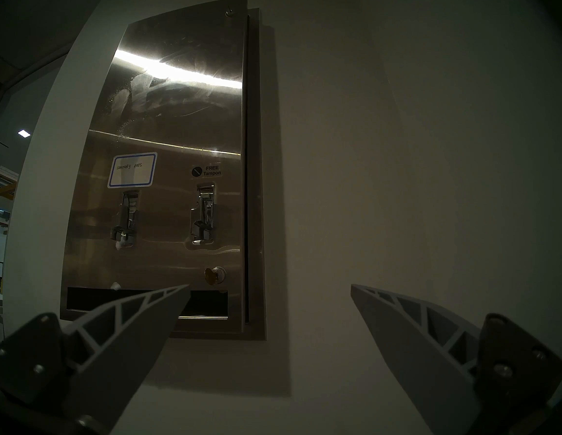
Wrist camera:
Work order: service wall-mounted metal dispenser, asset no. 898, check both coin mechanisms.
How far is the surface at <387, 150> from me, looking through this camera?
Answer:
The camera is 39.5 centimeters from the surface at <387, 150>.
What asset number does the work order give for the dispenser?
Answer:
The work order gives asset number 898.
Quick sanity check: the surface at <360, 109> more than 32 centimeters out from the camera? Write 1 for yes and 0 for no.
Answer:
1
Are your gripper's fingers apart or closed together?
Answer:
Wide apart
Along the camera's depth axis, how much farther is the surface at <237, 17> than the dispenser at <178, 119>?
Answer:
My estimate is 6.3 centimeters.
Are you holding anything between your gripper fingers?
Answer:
No, there is nothing between the fingers.
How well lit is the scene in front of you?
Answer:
It is rather dim, with a bright streak of light reflected off the shiny metal.
